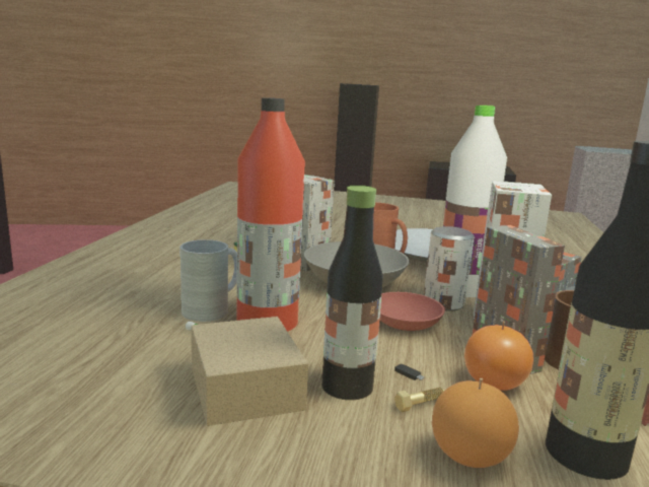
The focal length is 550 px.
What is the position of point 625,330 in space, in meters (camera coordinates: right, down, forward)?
(0.253, 0.073, 0.463)

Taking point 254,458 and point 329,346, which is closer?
point 254,458

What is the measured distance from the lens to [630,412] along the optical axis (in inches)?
19.09

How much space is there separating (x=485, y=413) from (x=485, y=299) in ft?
0.86

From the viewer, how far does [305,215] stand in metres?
0.98

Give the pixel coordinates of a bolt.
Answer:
(415, 399)

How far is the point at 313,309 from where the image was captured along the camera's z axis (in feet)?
2.76

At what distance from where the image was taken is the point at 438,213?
1.53 metres

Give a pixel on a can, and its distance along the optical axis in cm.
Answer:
(448, 266), 84.0 cm

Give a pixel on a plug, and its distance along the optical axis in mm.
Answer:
(409,372), 660 mm

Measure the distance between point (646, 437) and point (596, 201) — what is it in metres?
1.96

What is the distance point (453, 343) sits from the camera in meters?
0.76

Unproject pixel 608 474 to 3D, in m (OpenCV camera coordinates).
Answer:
(0.259, 0.210, 0.502)

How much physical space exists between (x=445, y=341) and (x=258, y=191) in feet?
1.08

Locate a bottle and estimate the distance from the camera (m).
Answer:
(270,219), 0.707 m

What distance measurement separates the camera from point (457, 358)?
715 millimetres

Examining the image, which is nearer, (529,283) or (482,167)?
(529,283)

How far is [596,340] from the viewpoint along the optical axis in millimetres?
477

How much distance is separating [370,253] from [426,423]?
0.19 metres

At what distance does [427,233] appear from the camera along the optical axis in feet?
4.10

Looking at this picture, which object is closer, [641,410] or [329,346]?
[641,410]
